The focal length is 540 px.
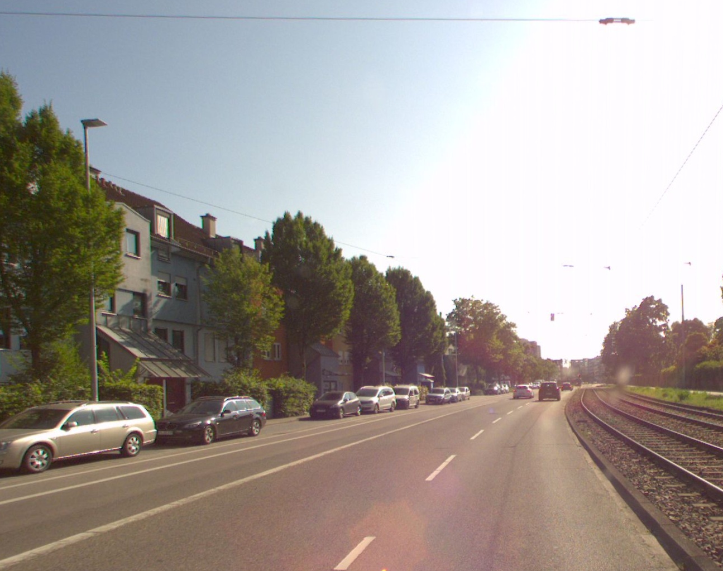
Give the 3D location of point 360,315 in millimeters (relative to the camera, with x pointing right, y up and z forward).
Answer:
(322, -2398, 44754)

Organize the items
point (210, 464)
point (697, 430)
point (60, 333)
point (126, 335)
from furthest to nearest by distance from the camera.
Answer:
point (126, 335) → point (60, 333) → point (697, 430) → point (210, 464)

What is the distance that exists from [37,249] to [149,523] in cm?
1456

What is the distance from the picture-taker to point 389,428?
19.1 meters

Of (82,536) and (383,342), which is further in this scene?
(383,342)

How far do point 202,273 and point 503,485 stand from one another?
85.6 ft

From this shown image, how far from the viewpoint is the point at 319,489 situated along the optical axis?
7948mm

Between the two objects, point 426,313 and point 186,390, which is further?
point 426,313

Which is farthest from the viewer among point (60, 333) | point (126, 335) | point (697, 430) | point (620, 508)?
point (126, 335)

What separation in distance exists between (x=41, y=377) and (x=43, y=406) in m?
4.85

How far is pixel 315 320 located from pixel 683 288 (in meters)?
42.3

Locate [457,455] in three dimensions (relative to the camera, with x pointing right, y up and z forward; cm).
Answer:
(195, -343, 1076)

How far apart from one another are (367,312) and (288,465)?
34.7 meters

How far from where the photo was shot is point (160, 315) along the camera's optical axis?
99.3ft

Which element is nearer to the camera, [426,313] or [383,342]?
[383,342]

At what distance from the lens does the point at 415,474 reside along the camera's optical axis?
8.75m

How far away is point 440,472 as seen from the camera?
881 centimetres

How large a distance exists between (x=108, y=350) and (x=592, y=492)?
22762 mm

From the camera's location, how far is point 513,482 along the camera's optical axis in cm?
753

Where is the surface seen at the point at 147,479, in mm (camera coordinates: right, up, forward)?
(-3714, -3510, 10761)

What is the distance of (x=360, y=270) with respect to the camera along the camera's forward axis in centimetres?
4651

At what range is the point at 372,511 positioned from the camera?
6295mm

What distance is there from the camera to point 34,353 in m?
24.5
